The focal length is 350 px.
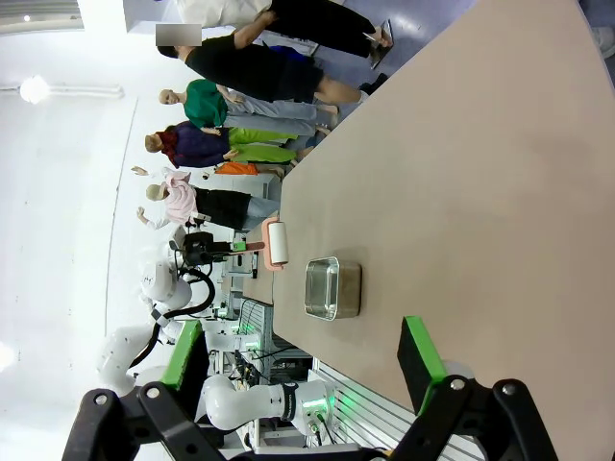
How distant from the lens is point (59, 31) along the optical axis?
9.241 feet

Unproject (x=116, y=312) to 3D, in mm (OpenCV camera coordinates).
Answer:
(-2600, 1040, 4153)

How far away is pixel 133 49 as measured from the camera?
146.90 inches

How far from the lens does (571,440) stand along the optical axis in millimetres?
224

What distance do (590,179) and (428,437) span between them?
319mm

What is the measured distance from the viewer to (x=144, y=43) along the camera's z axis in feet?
12.054

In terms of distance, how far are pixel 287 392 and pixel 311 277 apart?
1.530 feet

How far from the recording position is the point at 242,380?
2.475 meters

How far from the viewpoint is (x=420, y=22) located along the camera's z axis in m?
1.907

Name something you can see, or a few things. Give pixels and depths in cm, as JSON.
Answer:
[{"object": "table", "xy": [461, 173], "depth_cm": 44.2}]

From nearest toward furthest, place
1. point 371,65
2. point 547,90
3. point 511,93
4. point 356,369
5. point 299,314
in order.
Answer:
1. point 547,90
2. point 511,93
3. point 356,369
4. point 299,314
5. point 371,65

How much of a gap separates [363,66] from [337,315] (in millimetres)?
2659

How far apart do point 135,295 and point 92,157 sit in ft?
6.828

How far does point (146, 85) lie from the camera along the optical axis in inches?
178.58

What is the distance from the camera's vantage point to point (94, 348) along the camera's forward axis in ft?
12.985

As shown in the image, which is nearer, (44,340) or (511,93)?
(511,93)

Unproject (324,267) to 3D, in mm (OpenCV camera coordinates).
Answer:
(33, 70, 769)

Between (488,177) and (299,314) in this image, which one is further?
(299,314)
